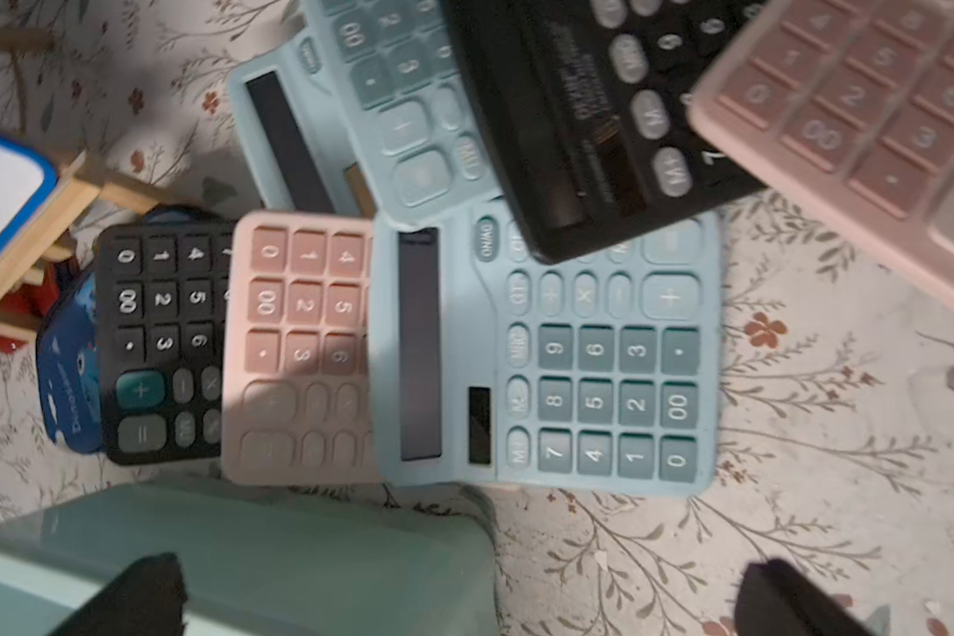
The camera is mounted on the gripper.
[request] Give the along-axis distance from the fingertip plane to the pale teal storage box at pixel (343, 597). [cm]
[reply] 7.6
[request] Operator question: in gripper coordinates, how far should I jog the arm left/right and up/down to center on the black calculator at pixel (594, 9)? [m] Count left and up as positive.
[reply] [-0.047, 0.065]
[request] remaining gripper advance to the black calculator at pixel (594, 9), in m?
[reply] 0.179
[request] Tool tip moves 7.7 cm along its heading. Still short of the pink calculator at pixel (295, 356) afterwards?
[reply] Yes.
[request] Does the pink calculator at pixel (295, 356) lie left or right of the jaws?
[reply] left
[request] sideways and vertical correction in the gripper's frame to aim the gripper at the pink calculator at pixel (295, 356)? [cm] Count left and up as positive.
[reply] [7.9, -7.1]
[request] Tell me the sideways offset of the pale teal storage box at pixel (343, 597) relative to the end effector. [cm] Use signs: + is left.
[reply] 4.6
